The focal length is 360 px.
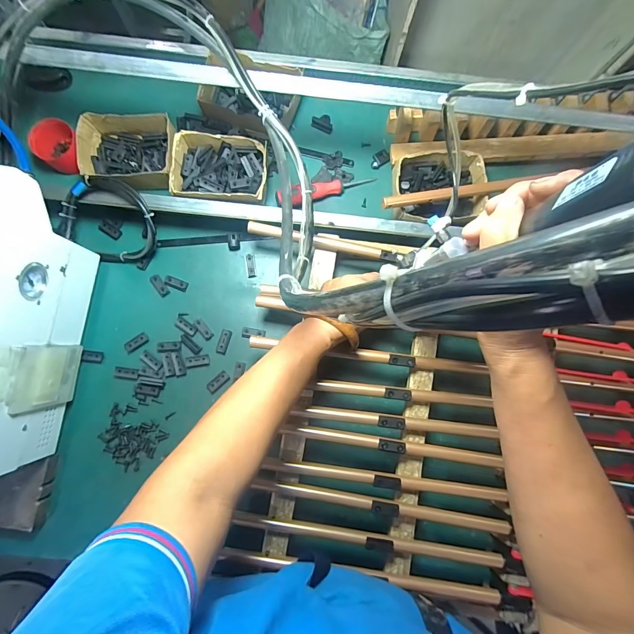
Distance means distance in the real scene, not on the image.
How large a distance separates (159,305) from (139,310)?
0.033 m

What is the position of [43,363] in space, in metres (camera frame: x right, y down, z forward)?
(-0.352, 0.060, 0.465)

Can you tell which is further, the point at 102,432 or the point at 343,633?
the point at 102,432

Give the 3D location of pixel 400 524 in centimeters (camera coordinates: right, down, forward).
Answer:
(11.3, 28.1, 48.8)

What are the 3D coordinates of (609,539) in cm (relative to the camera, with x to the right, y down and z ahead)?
(20.1, 15.3, 24.8)

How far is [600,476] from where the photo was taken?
260 millimetres

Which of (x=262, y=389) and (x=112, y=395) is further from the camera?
(x=112, y=395)

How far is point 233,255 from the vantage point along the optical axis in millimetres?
575

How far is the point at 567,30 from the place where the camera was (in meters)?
0.723

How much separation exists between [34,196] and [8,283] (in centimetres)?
10.4

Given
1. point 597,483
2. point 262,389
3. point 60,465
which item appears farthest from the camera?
point 60,465

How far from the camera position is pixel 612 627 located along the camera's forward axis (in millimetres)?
238

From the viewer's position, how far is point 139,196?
52.0 centimetres

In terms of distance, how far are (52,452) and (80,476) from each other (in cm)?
5.5

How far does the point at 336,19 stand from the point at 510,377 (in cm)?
79.8

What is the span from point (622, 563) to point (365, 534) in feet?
0.968

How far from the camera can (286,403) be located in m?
0.382

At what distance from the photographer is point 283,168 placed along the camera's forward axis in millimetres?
430

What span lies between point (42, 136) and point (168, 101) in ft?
0.765

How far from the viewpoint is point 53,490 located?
0.535m

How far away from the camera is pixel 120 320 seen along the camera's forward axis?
56.4cm

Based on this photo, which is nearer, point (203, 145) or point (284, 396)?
point (284, 396)

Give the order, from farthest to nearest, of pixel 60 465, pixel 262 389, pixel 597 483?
1. pixel 60 465
2. pixel 262 389
3. pixel 597 483
